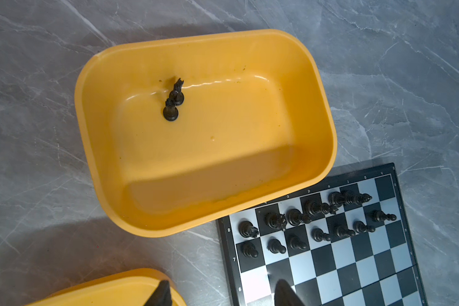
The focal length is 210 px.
<question>If the board at x=354, y=278 must leave the photo by the nearest side, which way does it travel, right or left?
1: left
2: right</question>
<answer>2</answer>
<question>With respect to the black pawn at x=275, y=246, does a leftward slide of the gripper in the camera image move it away from it or toward it?
1: away from it
2: toward it</question>
<answer>1</answer>
<question>If a marble started at the board at x=354, y=278 and rolled straight toward the left edge of the photo, would it cross the photo's centre line?
1: yes
2: no</question>
<answer>1</answer>
<question>Would a small rightward step of the gripper, as seen by the wrist camera, shrink its side-to-side gap to the black chessman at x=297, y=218?
1: yes
2: no</question>
<answer>1</answer>
